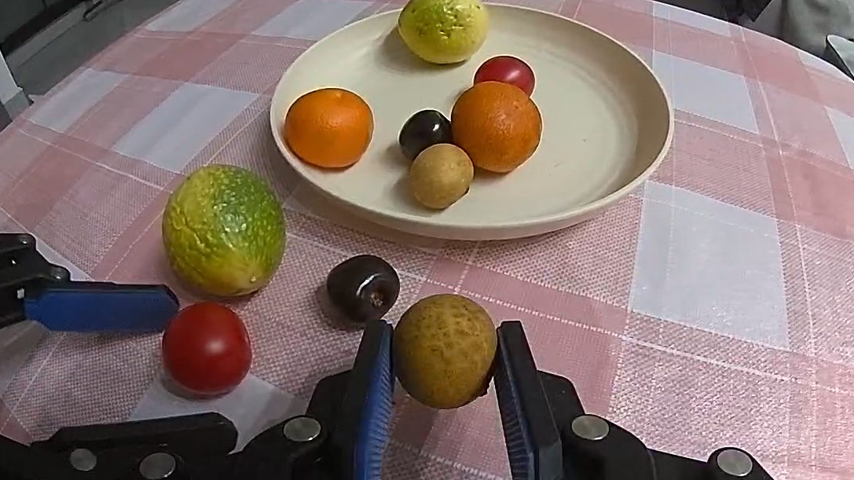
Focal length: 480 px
If the tomato located at (206, 347) swapped spots with whatever lies at the centre of the frame, would the centre item head right or left?
Answer: Left
If I tell you to grab whichever is farther right in the image, which do you take, the tomato located at (206, 347) or the tan round fruit located at (444, 351)?
Answer: The tan round fruit
